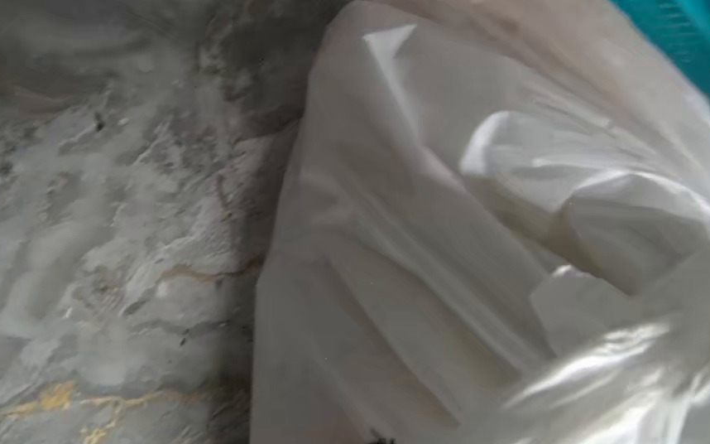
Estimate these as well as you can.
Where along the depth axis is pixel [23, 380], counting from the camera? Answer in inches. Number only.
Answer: 7.5
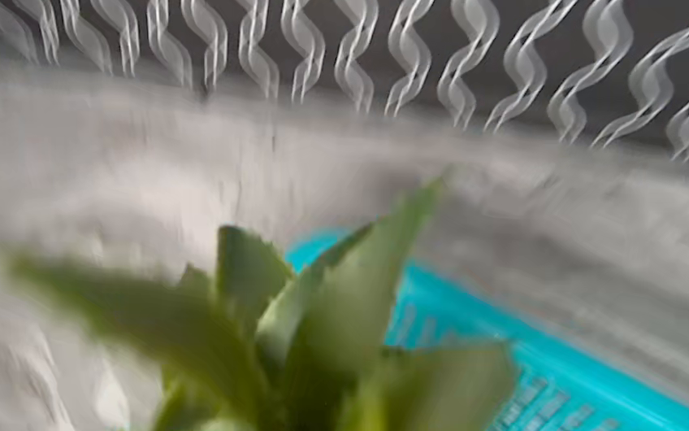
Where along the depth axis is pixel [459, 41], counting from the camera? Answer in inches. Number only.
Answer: 15.4
